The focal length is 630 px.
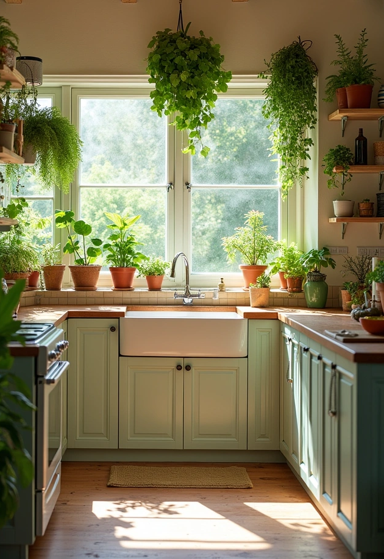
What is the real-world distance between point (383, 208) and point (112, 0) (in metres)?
2.32

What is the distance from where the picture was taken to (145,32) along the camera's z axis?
428 centimetres

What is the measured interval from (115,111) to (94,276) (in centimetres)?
122

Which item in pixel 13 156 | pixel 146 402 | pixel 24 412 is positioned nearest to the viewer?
pixel 24 412

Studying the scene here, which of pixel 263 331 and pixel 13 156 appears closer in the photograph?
pixel 13 156

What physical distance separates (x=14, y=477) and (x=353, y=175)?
9.56ft

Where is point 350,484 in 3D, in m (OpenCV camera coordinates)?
(0.63, 0.81, 2.49)

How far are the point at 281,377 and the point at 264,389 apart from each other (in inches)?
5.3

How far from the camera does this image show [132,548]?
9.07 ft

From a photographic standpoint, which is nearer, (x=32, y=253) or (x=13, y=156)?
(x=13, y=156)

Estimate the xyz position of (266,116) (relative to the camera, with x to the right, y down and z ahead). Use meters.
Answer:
(0.50, -1.10, 4.20)

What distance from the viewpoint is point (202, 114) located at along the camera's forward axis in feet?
13.7

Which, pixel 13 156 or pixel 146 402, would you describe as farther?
pixel 146 402

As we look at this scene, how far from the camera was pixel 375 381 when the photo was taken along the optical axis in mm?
2410

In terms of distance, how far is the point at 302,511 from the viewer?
10.5 feet

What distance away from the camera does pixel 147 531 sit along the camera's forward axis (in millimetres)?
2938

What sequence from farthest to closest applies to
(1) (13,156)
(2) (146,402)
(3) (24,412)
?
1. (2) (146,402)
2. (1) (13,156)
3. (3) (24,412)

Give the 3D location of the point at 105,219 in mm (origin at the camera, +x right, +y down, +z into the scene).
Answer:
(-636, -442, 4570)

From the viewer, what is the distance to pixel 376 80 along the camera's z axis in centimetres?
419

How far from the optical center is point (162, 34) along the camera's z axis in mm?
4096

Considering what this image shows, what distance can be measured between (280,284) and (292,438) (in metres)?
1.33

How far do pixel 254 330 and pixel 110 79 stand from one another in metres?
2.01

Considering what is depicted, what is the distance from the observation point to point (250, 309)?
4044 mm
